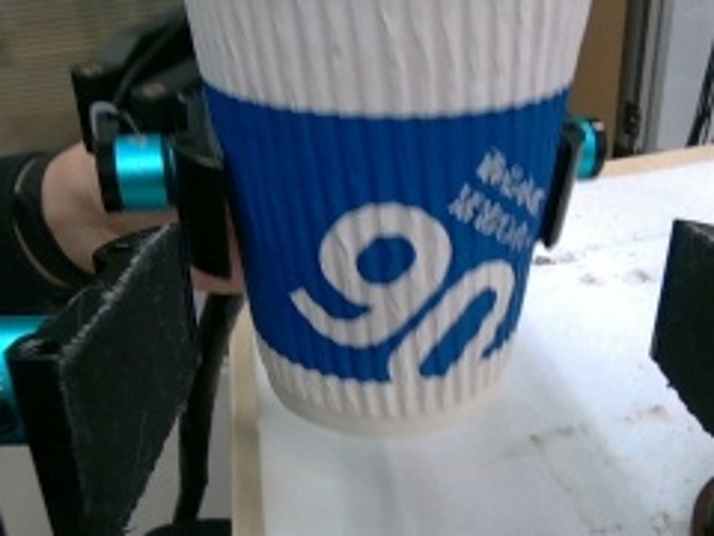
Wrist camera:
When the spot at column 691, row 466 and the spot at column 519, row 415 are compared by distance to the camera, the closer is the spot at column 691, row 466.
The spot at column 72, row 448 appears at a camera distance of 7.3 cm.
Measured from the camera, the spot at column 623, row 40 is 203.5 cm away.
The 3D distance between the spot at column 623, row 40 and the spot at column 403, row 278 comes to 220.8 cm.
From where the picture was taken, the spot at column 664, row 108 is about 212.5 cm away.
